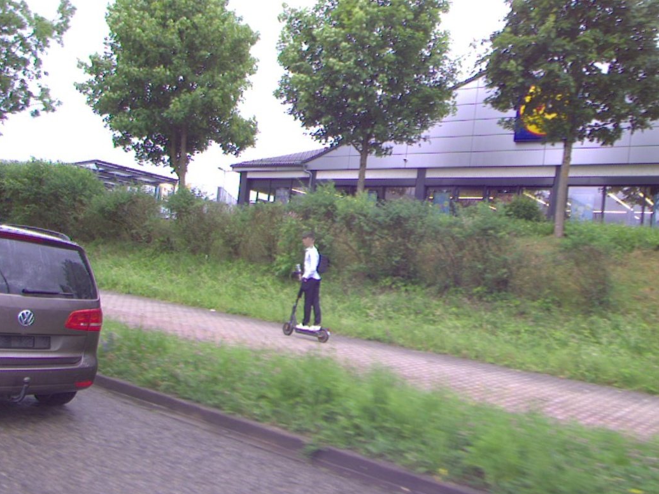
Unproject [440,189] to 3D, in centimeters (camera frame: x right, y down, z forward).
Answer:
(494, -245, 2751)

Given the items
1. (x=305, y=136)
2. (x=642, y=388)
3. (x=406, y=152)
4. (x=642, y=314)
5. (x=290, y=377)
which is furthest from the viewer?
(x=406, y=152)

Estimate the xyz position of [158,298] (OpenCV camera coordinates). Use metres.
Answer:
(-4.55, 1.38, 17.64)

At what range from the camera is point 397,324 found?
15.2 metres

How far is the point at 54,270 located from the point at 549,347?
8.52 m

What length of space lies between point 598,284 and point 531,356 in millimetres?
2907

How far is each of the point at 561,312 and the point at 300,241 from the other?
309 inches

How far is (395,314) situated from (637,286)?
19.2 ft

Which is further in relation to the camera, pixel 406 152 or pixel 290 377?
pixel 406 152

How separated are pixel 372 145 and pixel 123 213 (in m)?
9.53

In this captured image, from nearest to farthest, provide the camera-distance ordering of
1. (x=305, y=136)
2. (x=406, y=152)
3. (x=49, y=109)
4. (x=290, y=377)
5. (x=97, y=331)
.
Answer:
1. (x=97, y=331)
2. (x=290, y=377)
3. (x=49, y=109)
4. (x=305, y=136)
5. (x=406, y=152)

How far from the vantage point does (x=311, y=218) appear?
63.0 ft

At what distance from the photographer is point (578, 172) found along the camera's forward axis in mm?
23428

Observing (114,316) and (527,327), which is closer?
(114,316)

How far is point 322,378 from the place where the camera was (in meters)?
5.92

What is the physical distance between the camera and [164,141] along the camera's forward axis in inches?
1157

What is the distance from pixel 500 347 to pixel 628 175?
13774 millimetres

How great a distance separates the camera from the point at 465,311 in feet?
48.4

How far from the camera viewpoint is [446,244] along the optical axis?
15777 mm

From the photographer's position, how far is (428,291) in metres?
16.1

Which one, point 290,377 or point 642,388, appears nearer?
point 290,377

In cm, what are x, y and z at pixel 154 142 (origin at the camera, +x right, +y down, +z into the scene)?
(-757, -439, 2916)

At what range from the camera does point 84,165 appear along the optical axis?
29649 millimetres
